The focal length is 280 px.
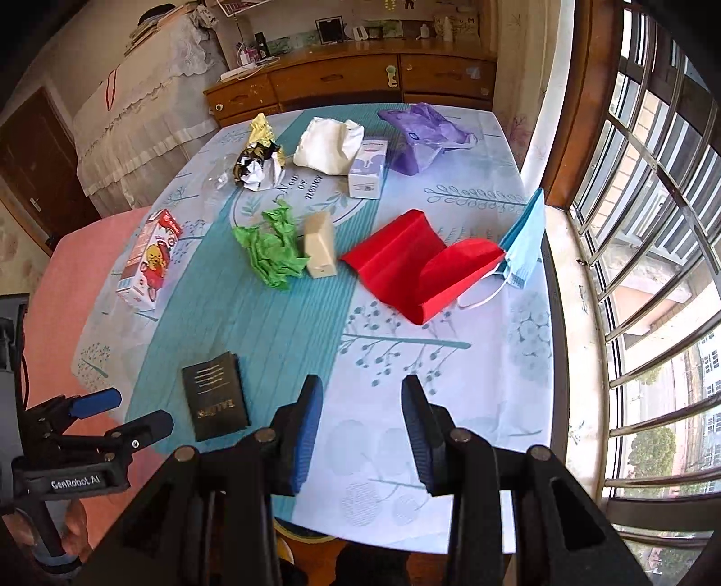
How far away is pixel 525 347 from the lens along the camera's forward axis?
20.1cm

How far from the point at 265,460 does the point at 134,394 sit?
28.7 cm

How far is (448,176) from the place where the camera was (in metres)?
0.309

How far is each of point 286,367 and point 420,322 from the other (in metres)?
0.116

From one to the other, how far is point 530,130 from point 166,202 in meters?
0.849

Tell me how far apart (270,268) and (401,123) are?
0.231m

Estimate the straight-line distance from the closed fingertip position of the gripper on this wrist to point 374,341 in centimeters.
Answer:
9.6

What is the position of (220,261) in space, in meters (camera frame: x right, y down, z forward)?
(-0.168, -0.058, 0.294)

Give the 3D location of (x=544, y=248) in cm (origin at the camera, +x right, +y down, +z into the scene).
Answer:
(56.0, -19.0, 69.5)

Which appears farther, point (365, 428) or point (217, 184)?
point (217, 184)

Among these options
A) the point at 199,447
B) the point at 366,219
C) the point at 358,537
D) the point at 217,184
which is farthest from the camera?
the point at 217,184

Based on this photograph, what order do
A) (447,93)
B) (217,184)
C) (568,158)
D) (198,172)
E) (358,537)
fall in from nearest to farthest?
(358,537) < (217,184) < (198,172) < (568,158) < (447,93)

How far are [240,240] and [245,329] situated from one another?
89 mm

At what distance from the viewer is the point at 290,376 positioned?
0.219 m

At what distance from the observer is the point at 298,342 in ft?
0.761

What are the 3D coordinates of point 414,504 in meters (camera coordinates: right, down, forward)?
(0.038, 0.140, 0.161)

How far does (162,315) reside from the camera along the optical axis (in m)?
0.272

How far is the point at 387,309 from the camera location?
0.235 m

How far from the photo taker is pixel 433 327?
0.729 feet

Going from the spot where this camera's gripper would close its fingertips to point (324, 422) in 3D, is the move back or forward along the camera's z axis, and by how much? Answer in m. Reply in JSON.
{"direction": "forward", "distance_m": 0.069}

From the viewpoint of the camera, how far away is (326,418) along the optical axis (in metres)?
0.200

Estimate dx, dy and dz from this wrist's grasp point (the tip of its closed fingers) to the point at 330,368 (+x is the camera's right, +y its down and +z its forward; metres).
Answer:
(-0.026, 0.010, 0.089)

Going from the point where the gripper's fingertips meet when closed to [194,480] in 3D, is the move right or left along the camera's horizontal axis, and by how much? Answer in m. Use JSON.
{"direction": "left", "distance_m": 0.048}

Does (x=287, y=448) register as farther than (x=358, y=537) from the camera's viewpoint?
No

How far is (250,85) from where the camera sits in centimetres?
75.8

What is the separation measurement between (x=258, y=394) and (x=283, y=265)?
113mm

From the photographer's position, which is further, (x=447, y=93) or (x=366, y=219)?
(x=447, y=93)
